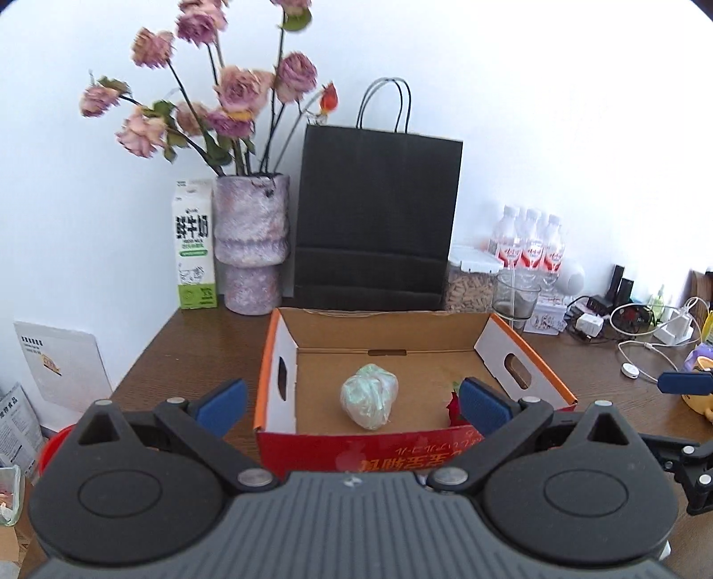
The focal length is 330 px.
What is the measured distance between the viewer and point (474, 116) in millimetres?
554

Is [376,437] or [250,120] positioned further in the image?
[250,120]

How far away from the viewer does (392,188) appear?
503 mm

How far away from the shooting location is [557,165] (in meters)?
0.594

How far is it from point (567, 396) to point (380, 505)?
35.3 cm

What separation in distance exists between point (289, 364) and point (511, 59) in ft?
2.340

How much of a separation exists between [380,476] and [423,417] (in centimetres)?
34.0

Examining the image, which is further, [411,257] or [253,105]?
[411,257]

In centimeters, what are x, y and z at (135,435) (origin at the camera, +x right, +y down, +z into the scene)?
(-5.6, 3.5, 6.6)

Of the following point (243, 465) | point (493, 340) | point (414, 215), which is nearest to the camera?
point (243, 465)

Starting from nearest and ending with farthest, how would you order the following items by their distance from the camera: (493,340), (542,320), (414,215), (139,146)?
(139,146) → (493,340) → (414,215) → (542,320)

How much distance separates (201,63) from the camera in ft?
1.568

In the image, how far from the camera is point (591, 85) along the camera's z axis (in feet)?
1.676

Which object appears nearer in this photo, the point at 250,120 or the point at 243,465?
the point at 243,465

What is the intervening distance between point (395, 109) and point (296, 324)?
0.427 meters

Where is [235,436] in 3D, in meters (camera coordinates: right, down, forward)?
(-0.126, 0.147, 0.319)

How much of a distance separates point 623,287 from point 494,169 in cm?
50.1

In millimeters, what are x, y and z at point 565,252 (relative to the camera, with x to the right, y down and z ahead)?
(508, -111, 678)

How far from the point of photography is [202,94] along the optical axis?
1.654 ft

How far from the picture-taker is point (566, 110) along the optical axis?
1.780ft

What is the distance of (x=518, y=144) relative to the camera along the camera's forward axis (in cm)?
57.7

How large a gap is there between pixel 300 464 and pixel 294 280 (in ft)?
1.119

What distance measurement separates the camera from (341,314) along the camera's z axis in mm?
461
